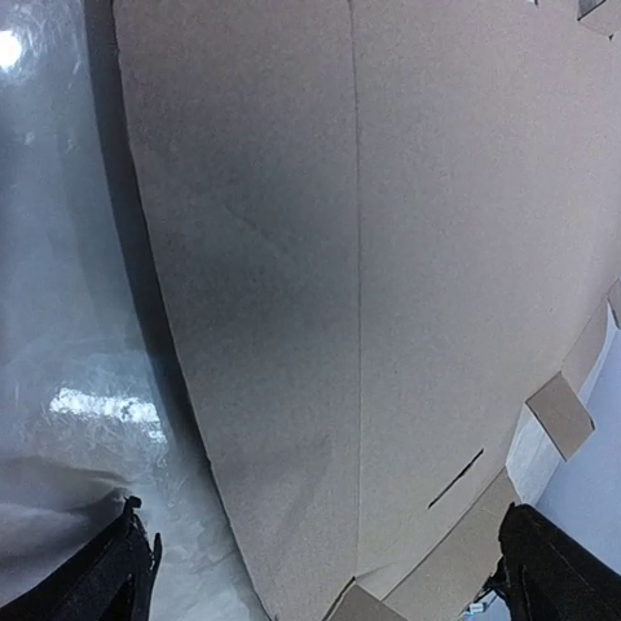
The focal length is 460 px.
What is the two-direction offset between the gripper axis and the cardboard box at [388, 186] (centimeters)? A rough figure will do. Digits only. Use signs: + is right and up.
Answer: [2, 6]
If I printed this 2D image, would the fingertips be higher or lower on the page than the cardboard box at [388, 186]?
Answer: lower
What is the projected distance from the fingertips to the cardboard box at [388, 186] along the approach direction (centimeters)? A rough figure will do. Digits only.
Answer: 6
